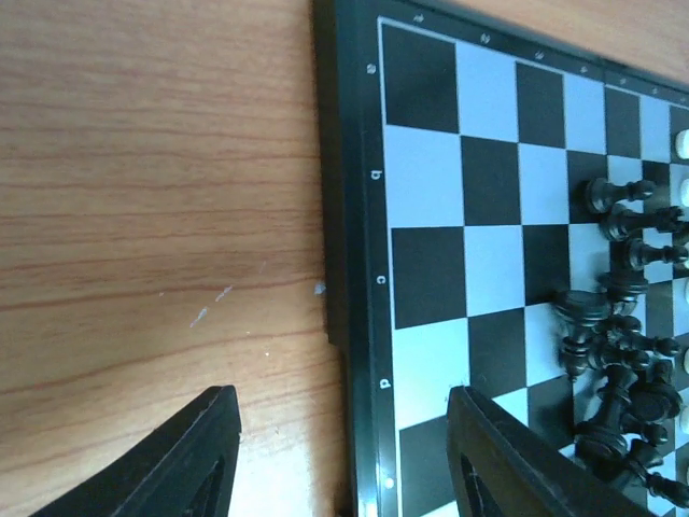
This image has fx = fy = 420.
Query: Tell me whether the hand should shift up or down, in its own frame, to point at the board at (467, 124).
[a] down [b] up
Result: b
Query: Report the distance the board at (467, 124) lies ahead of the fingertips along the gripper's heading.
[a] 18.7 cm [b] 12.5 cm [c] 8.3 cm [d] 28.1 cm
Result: c
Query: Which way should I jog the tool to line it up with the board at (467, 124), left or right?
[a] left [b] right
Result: b
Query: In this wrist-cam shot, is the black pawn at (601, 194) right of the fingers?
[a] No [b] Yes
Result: b
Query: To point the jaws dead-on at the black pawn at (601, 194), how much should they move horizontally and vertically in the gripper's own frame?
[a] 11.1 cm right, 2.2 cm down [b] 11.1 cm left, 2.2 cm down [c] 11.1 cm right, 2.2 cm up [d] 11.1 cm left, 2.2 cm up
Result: c
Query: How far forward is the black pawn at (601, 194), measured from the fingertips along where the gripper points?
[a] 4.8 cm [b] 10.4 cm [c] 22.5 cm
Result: b
